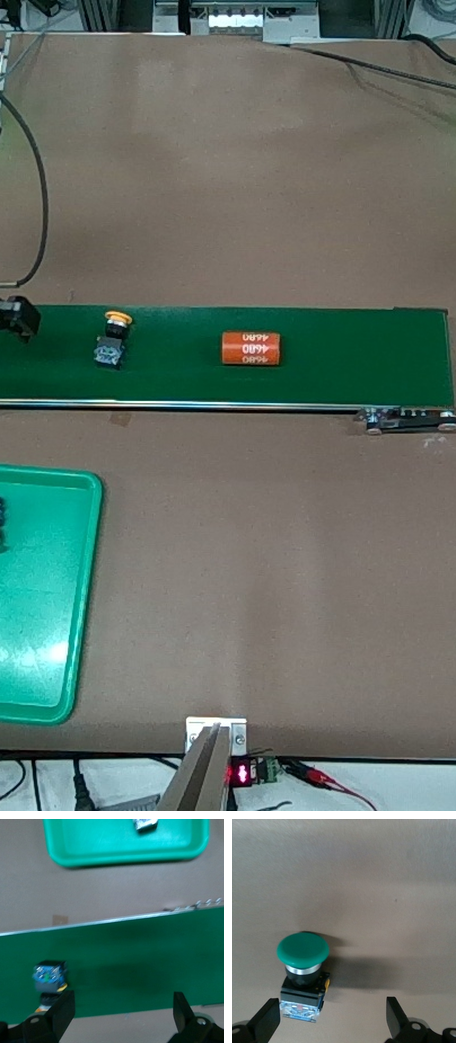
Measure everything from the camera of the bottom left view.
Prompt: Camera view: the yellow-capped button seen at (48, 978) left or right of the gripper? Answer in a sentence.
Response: In this image, the yellow-capped button seen at (48, 978) sits on the gripper's left.

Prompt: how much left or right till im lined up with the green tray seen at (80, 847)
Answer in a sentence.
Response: The off-center distance of the green tray seen at (80, 847) from the gripper centerline is 8.3 centimeters left.

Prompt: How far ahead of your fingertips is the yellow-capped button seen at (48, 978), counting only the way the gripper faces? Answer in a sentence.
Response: The approach depth from the fingertips to the yellow-capped button seen at (48, 978) is about 9.3 centimeters.

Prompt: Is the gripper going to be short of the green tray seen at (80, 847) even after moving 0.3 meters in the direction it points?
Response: no

